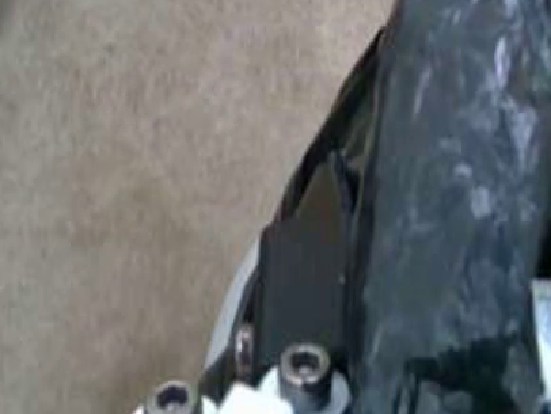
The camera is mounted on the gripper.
The distance between the lens and the spot at pixel (2, 272) is 55 cm.
The distance between the lens and the spot at pixel (95, 50) is 67 cm.
The distance between the lens and the spot at pixel (92, 30) is 68 cm.
The distance between the lens and the spot at pixel (71, 61) is 66 cm.
The distance between the lens and the spot at pixel (268, 204) is 64 cm.
